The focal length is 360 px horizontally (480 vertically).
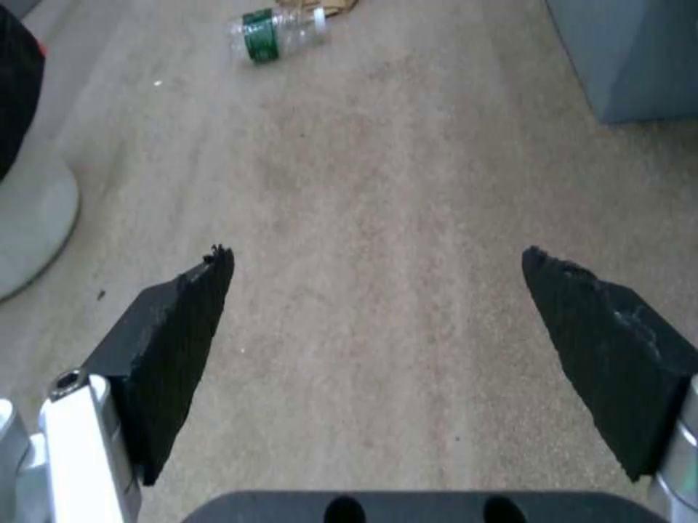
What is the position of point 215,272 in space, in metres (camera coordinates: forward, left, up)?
(0.106, 0.040, -0.002)

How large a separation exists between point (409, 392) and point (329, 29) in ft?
1.802

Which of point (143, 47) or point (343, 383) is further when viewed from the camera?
point (143, 47)

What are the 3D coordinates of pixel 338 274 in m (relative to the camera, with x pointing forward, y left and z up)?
(0.425, 0.013, -0.011)

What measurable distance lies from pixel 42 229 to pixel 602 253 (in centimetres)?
72.2

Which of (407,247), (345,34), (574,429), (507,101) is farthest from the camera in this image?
(345,34)

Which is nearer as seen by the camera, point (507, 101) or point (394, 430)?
point (394, 430)

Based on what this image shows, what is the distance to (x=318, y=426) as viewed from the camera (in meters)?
0.350

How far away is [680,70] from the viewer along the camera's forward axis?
401mm

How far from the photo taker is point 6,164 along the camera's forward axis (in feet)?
1.344

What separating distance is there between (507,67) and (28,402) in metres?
0.725

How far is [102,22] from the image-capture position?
33.30 inches

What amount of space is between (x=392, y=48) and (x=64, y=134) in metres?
0.614

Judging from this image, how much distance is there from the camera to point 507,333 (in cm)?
36.3

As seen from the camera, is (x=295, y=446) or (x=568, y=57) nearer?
(x=295, y=446)

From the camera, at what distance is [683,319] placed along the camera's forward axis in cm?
34.2

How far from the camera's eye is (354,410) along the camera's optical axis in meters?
0.352

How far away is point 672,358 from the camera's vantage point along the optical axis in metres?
0.074

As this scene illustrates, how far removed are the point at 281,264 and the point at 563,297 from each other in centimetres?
37.3

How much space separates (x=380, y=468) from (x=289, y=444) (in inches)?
3.58

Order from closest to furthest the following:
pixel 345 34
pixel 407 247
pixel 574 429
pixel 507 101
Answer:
pixel 574 429 → pixel 407 247 → pixel 507 101 → pixel 345 34

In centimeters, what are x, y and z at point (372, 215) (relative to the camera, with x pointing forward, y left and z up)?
(45.8, -3.0, 4.6)

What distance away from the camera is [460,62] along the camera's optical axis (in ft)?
1.878
